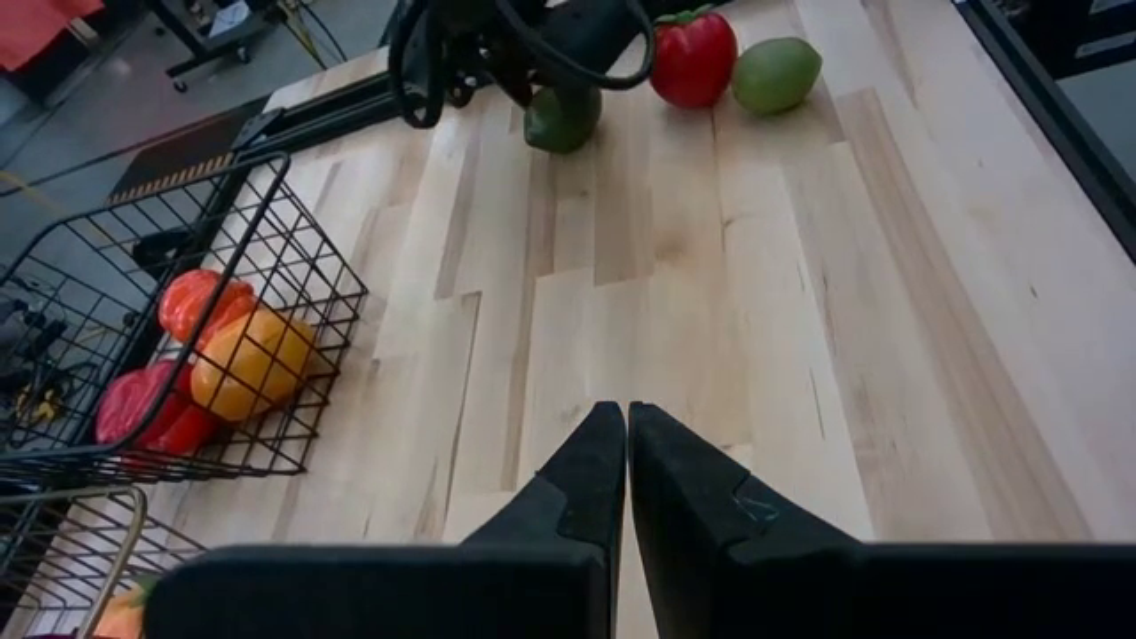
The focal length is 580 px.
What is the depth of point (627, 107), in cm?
48.6
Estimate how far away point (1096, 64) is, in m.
0.529
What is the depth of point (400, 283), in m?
0.467
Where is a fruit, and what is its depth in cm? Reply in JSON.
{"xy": [778, 63], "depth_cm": 38.7}
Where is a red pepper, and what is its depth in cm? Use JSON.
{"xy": [696, 43], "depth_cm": 40.9}
